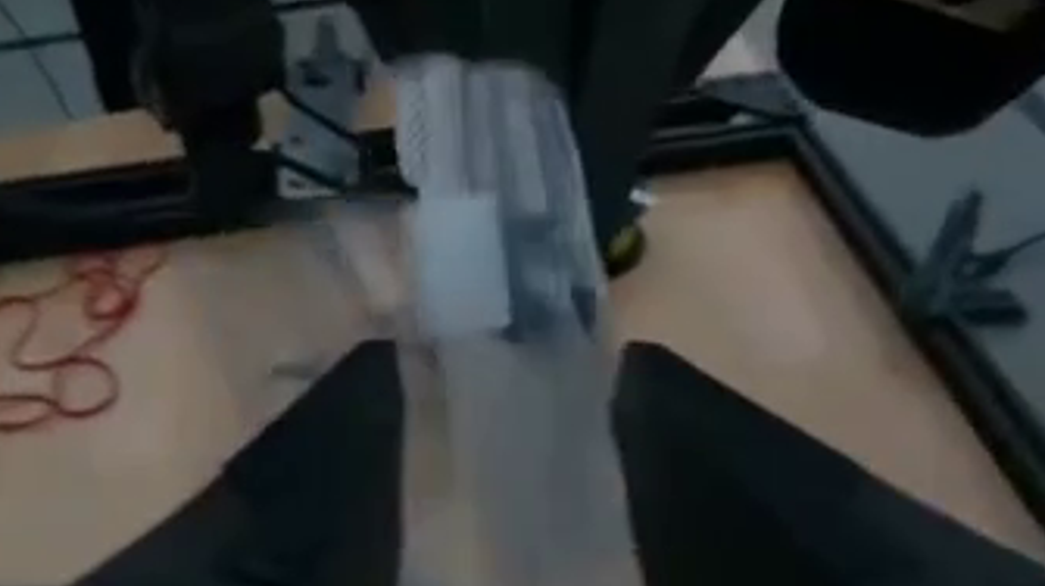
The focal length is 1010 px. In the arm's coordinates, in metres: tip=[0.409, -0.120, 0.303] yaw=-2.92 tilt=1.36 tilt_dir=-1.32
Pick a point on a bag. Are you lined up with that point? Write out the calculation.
Bag: pixel (488, 275)
Where the gripper would land if lowered straight down: (504, 419)
Offset right in the image ≈ 0.000 m
Offset up in the image ≈ 0.012 m
Image right, in the arm's axes = (cos(yaw), sin(yaw)) = (cos(-2.92), sin(-2.92)) = (-0.976, -0.220)
Image up, in the arm's axes = (-sin(yaw), cos(yaw)) = (0.220, -0.976)
Move = offset right × image right + offset up × image up = 0.000 × (-0.976, -0.220) + 0.012 × (0.220, -0.976) = (0.003, -0.012) m
Goal = tip + move = (0.409, -0.120) + (0.003, -0.012) = (0.412, -0.132) m
Distance to move = √(0.003² + (-0.012)²) = 0.012 m
Lined up (within 0.02 m)? 0.012 < 0.02, so yes
